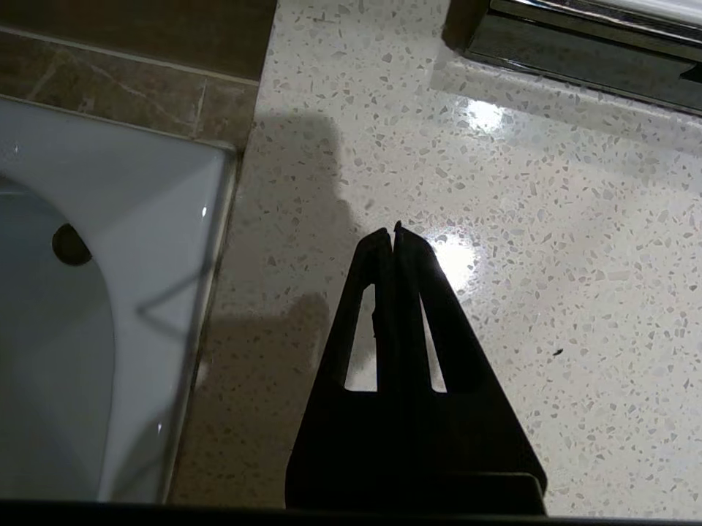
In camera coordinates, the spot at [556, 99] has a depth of 245 millimetres.
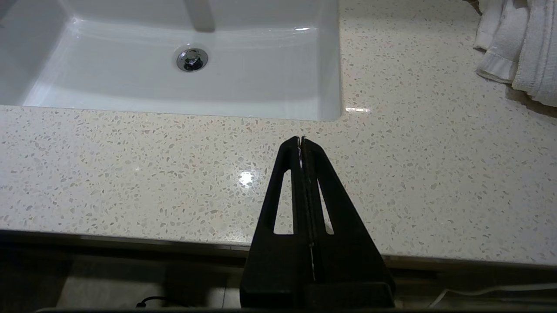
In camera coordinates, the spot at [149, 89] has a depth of 434 millimetres.
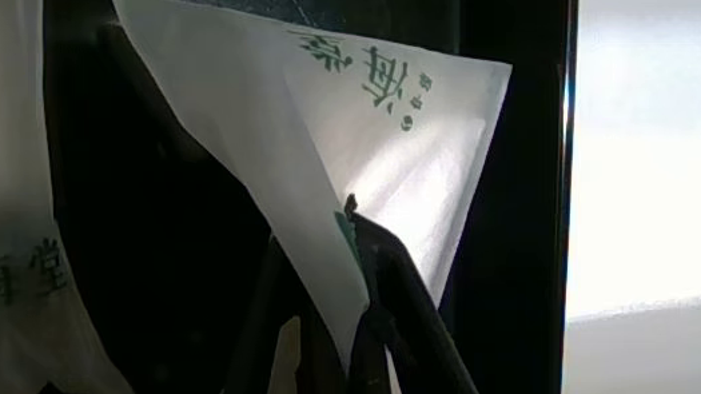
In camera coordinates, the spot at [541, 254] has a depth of 182 millimetres.
